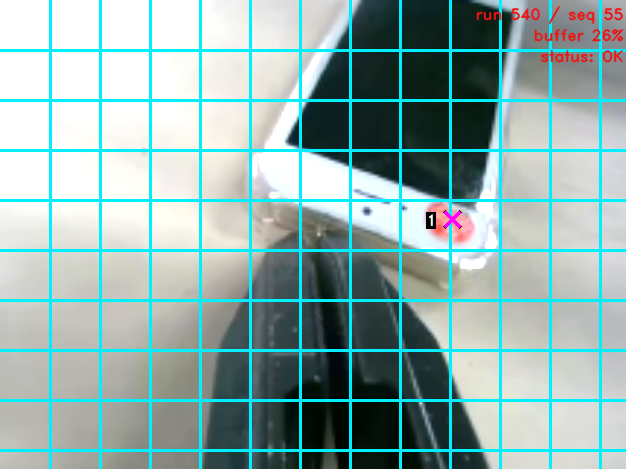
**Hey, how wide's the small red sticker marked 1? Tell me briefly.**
Best guess: 11 mm.

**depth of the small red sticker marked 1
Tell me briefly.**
The small red sticker marked 1 sits about 104 mm away.

